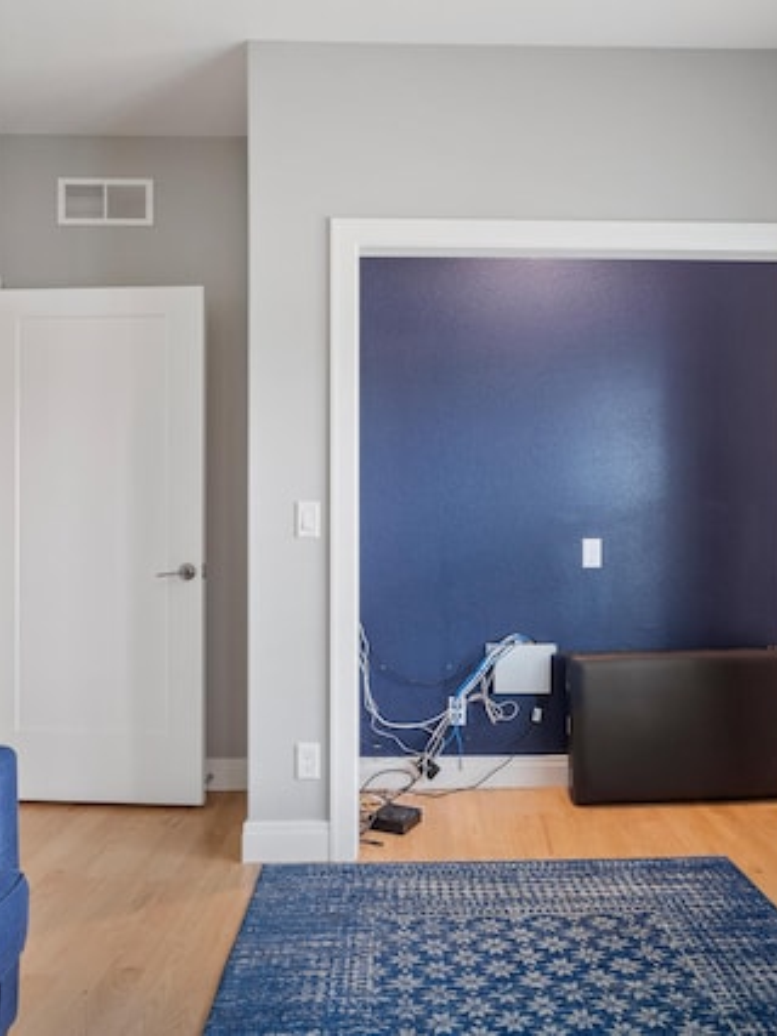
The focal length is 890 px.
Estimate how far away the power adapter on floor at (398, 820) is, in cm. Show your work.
Edges: (369, 814), (420, 823)
Real size ~ 18.7 cm
Apparent size = sqrt((420 - 369)**2 + (823 - 814)**2) = 52 px
Depth = focal length * real size / apparent size = 890 * 18.7 / 52 = 320.1 cm
